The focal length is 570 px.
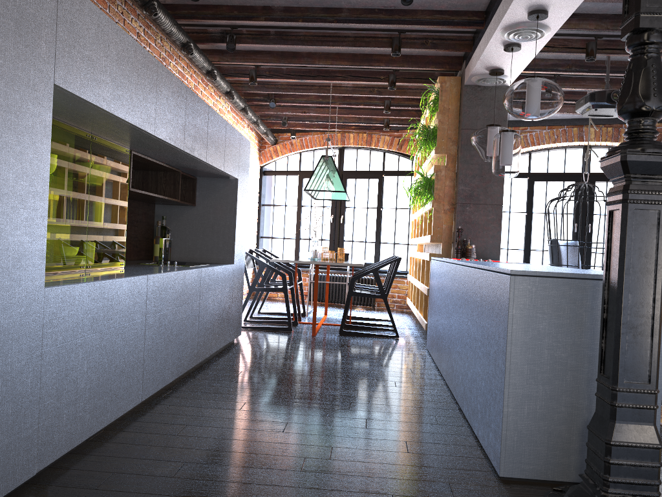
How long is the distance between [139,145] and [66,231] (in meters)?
0.76

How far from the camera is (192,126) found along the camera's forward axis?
3.56 metres

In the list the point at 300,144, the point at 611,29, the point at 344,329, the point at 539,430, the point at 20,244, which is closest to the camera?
the point at 20,244

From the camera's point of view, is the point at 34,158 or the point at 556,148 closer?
the point at 34,158

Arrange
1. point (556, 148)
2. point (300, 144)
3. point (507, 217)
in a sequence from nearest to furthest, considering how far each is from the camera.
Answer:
point (556, 148), point (300, 144), point (507, 217)

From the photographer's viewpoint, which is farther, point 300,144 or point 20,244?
point 300,144

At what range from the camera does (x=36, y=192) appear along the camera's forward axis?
6.36 feet

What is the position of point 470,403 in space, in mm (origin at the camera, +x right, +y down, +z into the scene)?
(723, 780, 2961)

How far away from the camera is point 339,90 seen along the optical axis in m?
6.47

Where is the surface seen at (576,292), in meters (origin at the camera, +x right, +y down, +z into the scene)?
(0.97, 0.16, 2.26)

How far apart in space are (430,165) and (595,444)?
4.43m

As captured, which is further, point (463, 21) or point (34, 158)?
point (463, 21)

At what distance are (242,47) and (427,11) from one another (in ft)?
6.25

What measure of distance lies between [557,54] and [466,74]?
2.49 ft

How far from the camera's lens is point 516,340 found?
2.28 meters

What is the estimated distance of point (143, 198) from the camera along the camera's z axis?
13.6 ft

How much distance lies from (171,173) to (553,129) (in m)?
5.39

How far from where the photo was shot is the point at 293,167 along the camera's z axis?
45.6 metres

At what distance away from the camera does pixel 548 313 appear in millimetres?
2268

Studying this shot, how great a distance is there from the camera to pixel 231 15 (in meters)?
4.46

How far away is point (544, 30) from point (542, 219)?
42074 millimetres

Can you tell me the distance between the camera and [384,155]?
8600mm

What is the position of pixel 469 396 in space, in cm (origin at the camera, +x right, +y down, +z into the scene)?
(73, 76, 303)
